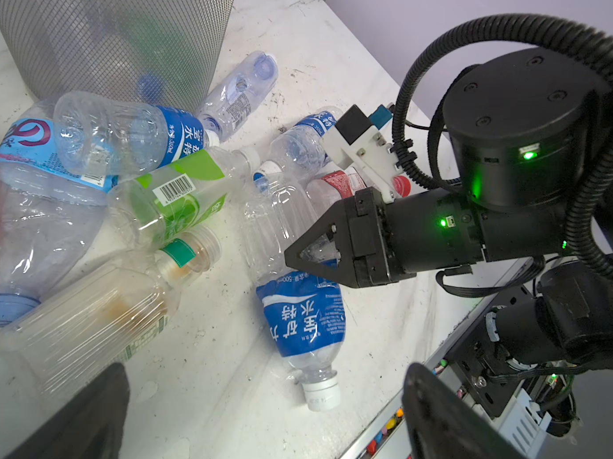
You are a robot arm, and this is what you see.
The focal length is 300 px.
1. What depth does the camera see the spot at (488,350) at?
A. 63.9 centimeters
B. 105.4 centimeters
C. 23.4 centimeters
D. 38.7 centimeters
D
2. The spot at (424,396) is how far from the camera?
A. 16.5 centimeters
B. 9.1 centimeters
B
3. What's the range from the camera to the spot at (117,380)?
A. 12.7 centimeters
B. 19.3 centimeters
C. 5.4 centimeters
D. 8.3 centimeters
D
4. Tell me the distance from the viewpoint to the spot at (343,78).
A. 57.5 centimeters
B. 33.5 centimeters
A
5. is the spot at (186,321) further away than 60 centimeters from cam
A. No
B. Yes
A
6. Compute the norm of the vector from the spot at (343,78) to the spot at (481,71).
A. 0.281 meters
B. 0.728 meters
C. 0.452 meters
C
